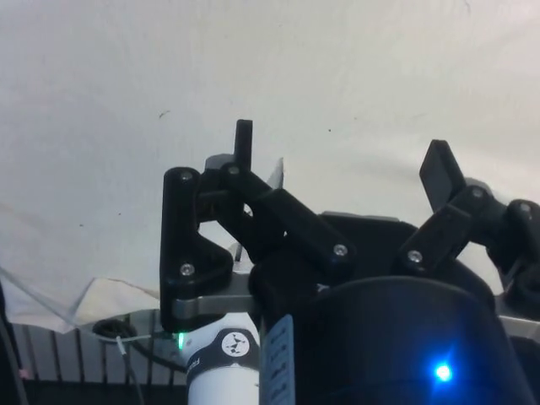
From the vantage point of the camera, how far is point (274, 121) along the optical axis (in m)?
0.610

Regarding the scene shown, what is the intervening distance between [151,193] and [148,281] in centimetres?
16.1

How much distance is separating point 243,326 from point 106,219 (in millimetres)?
238

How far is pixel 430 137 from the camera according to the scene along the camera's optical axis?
2.078ft

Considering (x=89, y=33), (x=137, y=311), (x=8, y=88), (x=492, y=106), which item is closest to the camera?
(x=89, y=33)

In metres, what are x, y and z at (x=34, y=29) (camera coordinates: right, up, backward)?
(-0.243, 0.186, -0.529)

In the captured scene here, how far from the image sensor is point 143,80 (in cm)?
57.0

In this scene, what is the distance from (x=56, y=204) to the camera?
677 mm

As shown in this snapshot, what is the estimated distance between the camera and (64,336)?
33.70 inches

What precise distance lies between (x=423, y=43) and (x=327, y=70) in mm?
105

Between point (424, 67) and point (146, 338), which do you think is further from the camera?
point (146, 338)

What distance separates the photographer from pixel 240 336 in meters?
0.708

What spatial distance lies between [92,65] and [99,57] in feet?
0.040

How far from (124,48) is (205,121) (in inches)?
4.66

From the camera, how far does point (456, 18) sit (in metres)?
0.539

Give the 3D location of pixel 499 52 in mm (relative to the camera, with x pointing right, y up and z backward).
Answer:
(248, 174, -566)

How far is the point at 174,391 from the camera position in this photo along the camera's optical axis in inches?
38.55

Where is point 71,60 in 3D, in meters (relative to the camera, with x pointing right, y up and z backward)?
(-0.214, 0.161, -0.552)

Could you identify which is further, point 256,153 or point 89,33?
point 256,153

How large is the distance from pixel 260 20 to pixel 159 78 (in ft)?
0.421

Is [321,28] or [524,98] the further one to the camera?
[524,98]

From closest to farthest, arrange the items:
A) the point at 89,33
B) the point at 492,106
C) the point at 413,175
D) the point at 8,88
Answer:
the point at 89,33 < the point at 8,88 < the point at 492,106 < the point at 413,175

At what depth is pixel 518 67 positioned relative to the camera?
22.75 inches
